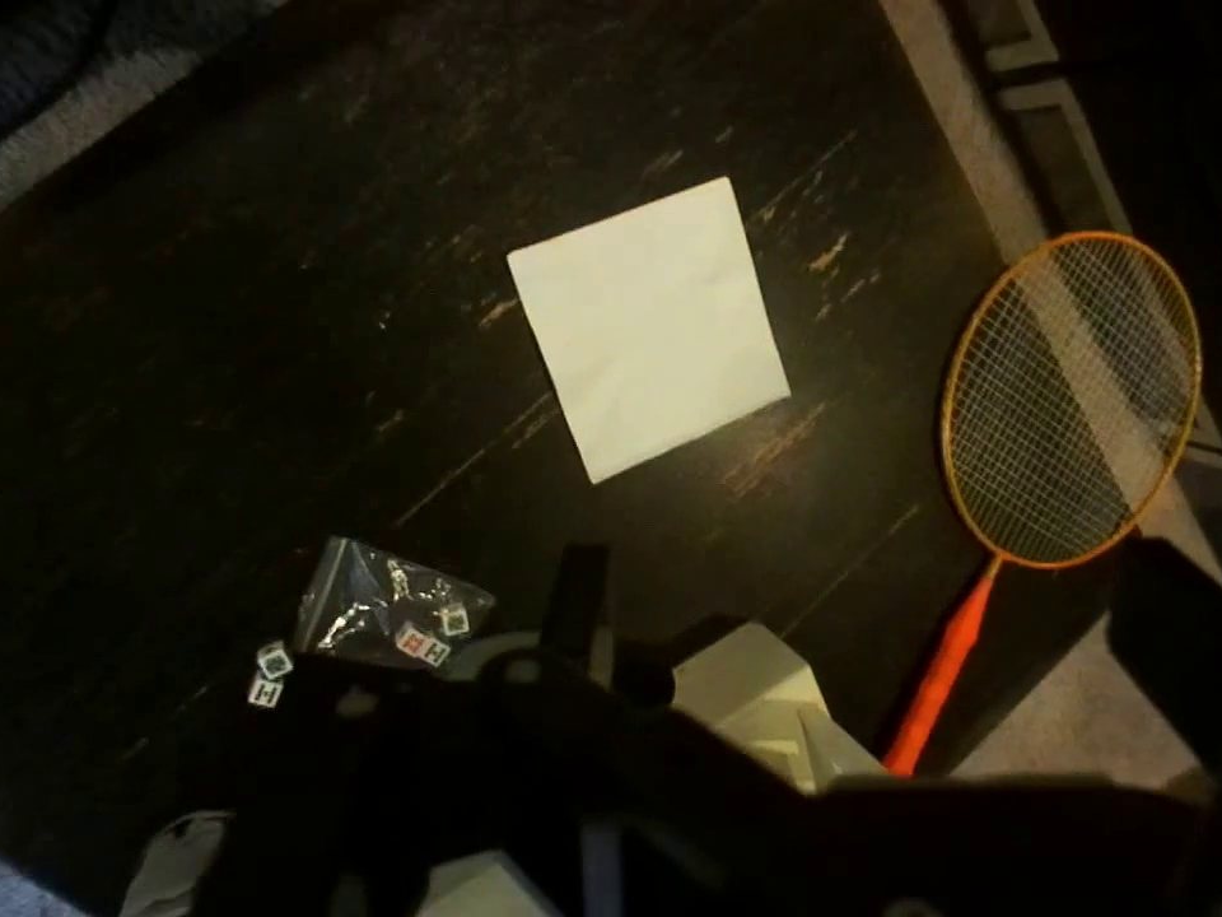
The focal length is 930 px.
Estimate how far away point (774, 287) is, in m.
0.690
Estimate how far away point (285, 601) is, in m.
0.595
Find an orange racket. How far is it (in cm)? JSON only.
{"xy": [1059, 406], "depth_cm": 80.1}
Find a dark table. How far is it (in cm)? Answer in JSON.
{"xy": [290, 383], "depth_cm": 58.0}
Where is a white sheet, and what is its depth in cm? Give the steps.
Location: (651, 329)
Edge pixels: (616, 215), (696, 440)
Apparent size = √((696 − 616)² + (440 − 215)²) = 239 px
Real size ≈ 16.9 cm
Distance from the camera = focal length × real size / apparent size = 930 × 16.9 / 239 = 65.8 cm
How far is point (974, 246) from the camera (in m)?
0.748
